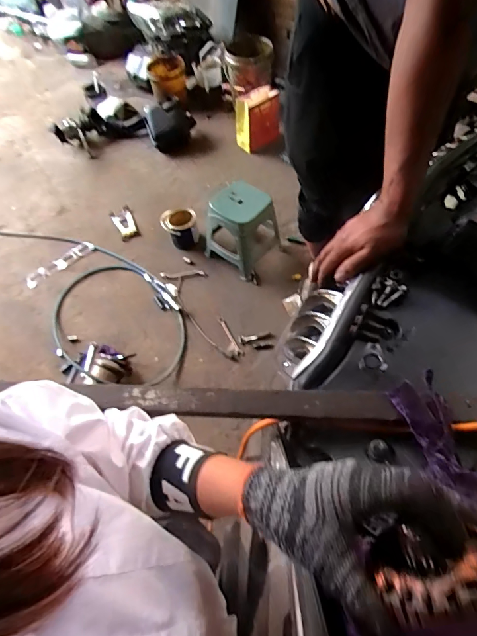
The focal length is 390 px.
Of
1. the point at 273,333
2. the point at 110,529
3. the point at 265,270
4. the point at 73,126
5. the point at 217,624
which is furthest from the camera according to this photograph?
the point at 73,126

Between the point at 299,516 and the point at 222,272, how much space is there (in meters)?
1.676

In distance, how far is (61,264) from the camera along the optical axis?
2002 millimetres

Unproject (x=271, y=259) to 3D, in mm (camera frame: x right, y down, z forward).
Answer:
(163, -285, 1906)

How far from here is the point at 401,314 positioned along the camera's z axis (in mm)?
509

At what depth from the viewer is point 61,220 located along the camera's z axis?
2.186 m

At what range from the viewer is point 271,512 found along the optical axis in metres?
0.281

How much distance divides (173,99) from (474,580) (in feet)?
8.502

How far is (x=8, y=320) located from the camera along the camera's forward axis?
6.253 feet

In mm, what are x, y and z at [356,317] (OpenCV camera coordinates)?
(154, -1, 499)

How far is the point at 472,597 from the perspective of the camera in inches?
8.43

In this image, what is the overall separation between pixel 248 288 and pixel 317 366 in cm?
137.4

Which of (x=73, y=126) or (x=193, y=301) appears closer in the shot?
(x=193, y=301)

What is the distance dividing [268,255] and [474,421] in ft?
5.170

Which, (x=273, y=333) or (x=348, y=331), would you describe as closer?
(x=348, y=331)

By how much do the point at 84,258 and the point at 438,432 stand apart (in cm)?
196.2

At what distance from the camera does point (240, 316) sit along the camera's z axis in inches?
69.57

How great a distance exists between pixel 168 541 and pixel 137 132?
2.647 metres

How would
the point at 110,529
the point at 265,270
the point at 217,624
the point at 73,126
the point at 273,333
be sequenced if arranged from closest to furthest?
the point at 110,529 → the point at 217,624 → the point at 273,333 → the point at 265,270 → the point at 73,126

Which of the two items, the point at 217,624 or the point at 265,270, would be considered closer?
the point at 217,624

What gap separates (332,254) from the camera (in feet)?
1.927

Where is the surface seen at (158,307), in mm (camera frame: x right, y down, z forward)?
(-374, -49, 1821)

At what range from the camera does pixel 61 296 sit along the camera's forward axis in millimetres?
1934
